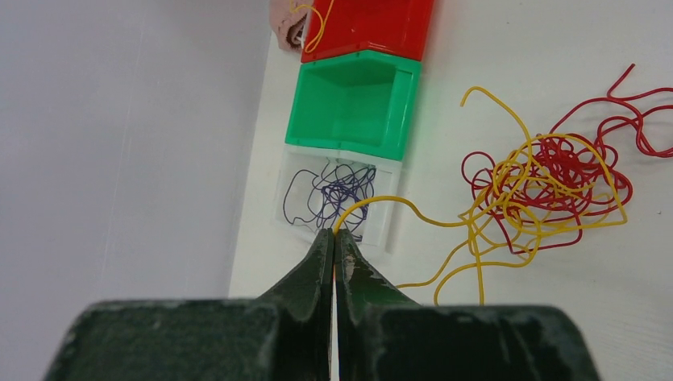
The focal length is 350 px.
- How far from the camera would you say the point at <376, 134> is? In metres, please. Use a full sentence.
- Seen from the camera, the point at <376, 134> lies at a depth of 0.481 m.
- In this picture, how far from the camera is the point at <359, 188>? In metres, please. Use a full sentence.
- From where the picture was taken, the point at <359, 188> is about 0.489 m away.
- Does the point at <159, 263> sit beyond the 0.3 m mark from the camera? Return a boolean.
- true
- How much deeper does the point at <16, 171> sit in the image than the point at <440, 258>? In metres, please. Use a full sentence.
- The point at <16, 171> is farther from the camera than the point at <440, 258> by 0.147 m.
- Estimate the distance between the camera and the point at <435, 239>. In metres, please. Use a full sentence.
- The depth of the point at <435, 239> is 0.396 m.
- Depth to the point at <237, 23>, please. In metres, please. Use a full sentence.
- The point at <237, 23> lies at roughly 0.744 m from the camera.
